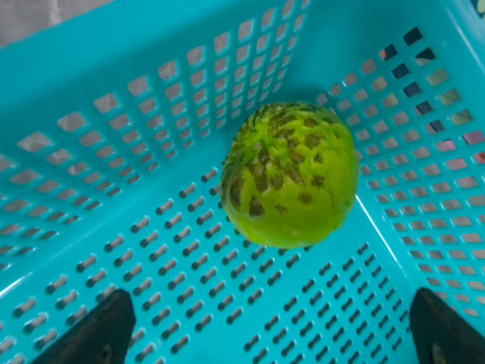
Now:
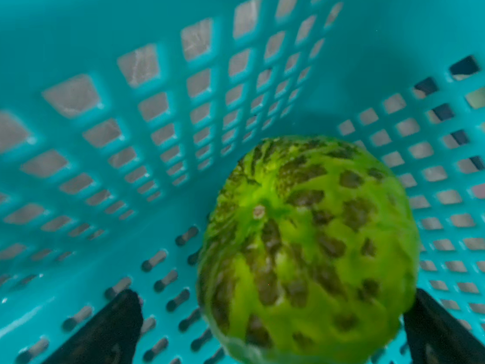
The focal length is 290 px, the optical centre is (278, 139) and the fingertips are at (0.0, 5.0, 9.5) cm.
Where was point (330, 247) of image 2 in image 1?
[296, 158]
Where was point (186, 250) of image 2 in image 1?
[209, 185]
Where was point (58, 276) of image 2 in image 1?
[129, 194]
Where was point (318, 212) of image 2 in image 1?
[290, 140]
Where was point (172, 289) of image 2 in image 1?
[200, 210]
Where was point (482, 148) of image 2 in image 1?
[405, 106]
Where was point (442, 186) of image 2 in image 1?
[386, 136]
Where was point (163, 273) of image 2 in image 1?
[194, 199]
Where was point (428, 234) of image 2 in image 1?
[381, 173]
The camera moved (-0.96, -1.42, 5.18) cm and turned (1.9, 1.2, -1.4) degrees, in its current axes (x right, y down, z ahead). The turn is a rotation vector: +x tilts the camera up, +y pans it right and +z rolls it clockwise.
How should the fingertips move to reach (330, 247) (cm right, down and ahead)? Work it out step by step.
In image 1: (296, 158)
Lens distortion: small
Without the rotation = (296, 158) rotated by (-1.9, -1.2, 1.4) degrees = (289, 168)
Disparity in y = 168 - 247 = -79 px
Pixels from centre = 168 - 139 = 29 px
Depth = (focal length · move down - pixels from centre · move ahead) / disparity = (290 · (-1.42) - 29 · 5.18) / (-79) = (-411.8 - 150.22) / (-79) = -562.02 / (-79) = 7.1 cm
Right of the camera = (x - centre x) · depth / focal length = (330 - 278) · 7.1 / 290 = 1.3 cm
Down from the camera = (y - centre y) · depth / focal length = (247 - 139) · 7.1 / 290 = 2.6 cm
Offset = (right, down, depth) - fingertips = (1.3, 2.6, 7.1) - (0.0, 5.0, 9.5) = (1.3, -2.4, -2.4) cm
Is that point where the fingertips would close? no
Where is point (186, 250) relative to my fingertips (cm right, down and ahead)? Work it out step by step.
In image 1: (209, 185)
Lens distortion: small
Without the rotation = (209, 185) rotated by (-1.9, -1.2, 1.4) degrees = (201, 193)
Disparity in y = 193 - 250 = -57 px
Pixels from centre = 193 - 139 = 54 px
Depth = (focal length · move down - pixels from centre · move ahead) / disparity = (290 · (-1.42) - 54 · 5.18) / (-57) = (-411.8 - 279.72) / (-57) = -691.52 / (-57) = 12.1 cm
Right of the camera ≈ -3.8 cm
Down from the camera ≈ 4.4 cm
Offset = (right, down, depth) - fingertips = (-3.8, 4.4, 12.1) - (0.0, 5.0, 9.5) = (-3.8, -0.6, 2.6) cm
Is that point where the fingertips would close? no
